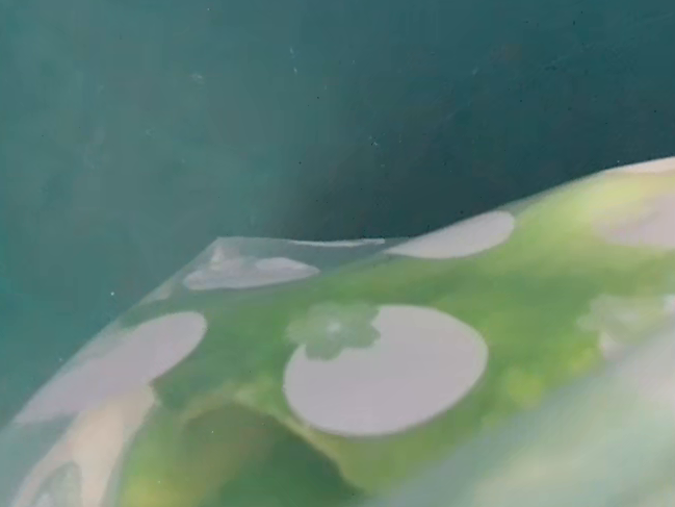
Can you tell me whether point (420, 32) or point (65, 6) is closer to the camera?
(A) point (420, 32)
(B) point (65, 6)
A
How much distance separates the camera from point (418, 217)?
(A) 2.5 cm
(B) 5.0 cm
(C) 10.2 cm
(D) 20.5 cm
D
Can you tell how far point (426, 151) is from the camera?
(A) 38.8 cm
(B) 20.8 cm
B
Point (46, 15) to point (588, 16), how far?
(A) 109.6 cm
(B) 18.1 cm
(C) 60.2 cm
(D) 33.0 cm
B
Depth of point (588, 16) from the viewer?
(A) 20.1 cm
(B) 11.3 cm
A
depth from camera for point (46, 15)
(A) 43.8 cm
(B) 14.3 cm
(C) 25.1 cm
C
